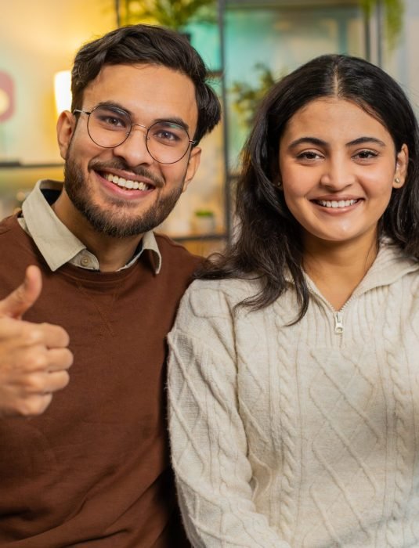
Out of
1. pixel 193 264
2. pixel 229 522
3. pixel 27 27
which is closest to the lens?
pixel 229 522

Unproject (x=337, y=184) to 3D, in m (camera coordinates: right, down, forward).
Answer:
(0.26, -0.18, 1.57)

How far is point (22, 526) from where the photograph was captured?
1529 millimetres

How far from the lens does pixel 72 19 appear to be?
14.5ft

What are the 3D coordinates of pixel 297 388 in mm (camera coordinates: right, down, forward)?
(184, 238, 1593)

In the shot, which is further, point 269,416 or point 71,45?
point 71,45

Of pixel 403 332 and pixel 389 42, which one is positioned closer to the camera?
pixel 403 332

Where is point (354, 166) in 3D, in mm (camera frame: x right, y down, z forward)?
(302, -224, 1600)

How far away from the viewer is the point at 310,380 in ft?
5.23

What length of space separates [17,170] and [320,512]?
328cm

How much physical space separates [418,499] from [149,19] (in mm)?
3468

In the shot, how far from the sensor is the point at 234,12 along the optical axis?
474 centimetres

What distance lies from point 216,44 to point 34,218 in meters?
2.99

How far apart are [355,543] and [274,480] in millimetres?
201

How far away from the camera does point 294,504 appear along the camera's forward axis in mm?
1571

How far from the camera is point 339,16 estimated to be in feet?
15.5

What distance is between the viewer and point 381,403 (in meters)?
1.57

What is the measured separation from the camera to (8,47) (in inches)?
171

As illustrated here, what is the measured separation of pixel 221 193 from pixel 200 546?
325 centimetres

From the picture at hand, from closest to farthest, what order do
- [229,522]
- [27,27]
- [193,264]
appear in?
1. [229,522]
2. [193,264]
3. [27,27]

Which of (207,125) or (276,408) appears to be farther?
(207,125)

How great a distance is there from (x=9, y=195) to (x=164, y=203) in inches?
113

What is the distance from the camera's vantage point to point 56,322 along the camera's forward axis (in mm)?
1558
